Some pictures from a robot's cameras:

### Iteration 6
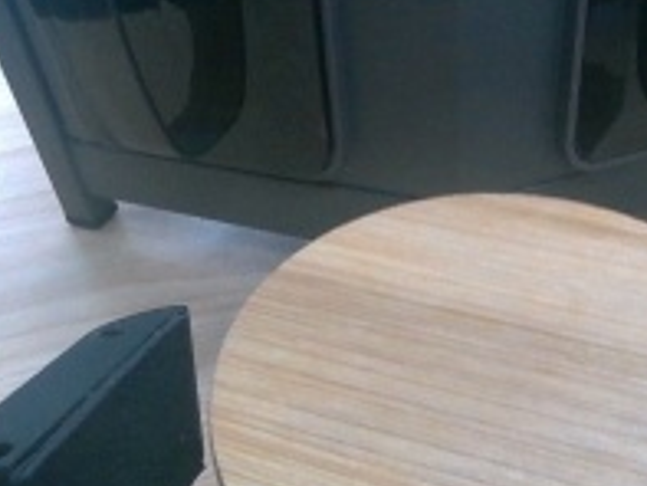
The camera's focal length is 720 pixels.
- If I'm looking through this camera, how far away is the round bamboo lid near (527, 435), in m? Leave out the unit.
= 0.068

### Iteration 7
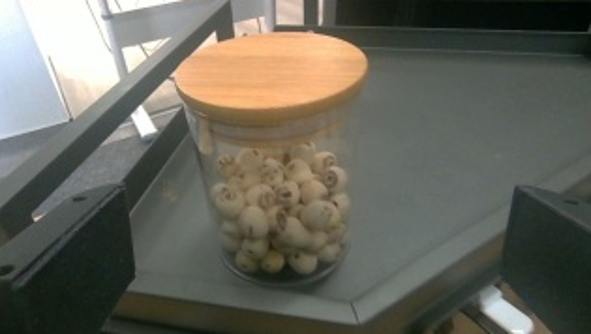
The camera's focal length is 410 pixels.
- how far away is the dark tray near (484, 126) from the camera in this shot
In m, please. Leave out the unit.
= 0.265
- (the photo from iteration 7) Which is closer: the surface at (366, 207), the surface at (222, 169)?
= surface at (222, 169)

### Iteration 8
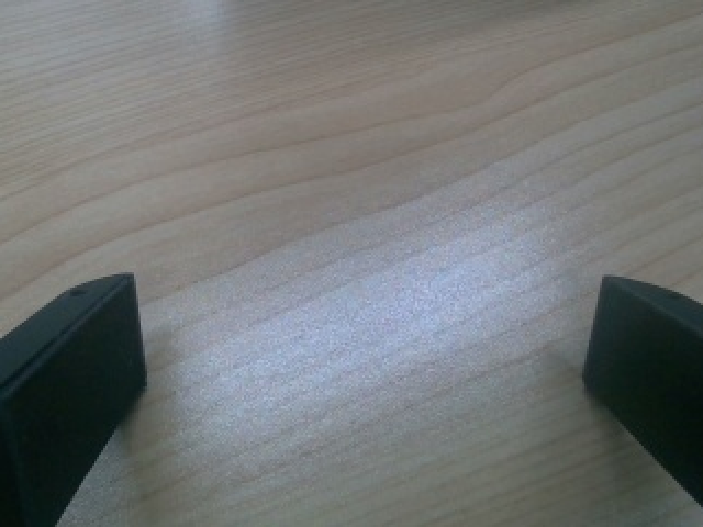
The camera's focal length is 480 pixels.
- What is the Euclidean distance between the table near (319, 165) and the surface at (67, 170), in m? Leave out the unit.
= 0.065
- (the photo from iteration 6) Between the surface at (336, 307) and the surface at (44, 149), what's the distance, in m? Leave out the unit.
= 0.177
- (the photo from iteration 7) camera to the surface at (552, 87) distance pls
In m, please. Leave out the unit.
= 0.304
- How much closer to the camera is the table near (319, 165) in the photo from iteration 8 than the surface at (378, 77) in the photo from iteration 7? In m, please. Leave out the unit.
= 0.206
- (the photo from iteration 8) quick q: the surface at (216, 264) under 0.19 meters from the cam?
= yes
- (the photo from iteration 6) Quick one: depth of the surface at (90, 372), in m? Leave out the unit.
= 0.081
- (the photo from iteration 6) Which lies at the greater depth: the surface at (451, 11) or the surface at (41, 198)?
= surface at (41, 198)
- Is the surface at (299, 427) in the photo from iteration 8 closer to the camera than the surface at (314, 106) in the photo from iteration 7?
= yes
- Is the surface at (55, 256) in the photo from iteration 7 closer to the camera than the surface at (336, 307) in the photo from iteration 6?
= yes
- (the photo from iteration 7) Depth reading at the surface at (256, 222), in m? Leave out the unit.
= 0.150
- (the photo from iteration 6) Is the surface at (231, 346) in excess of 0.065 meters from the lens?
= yes
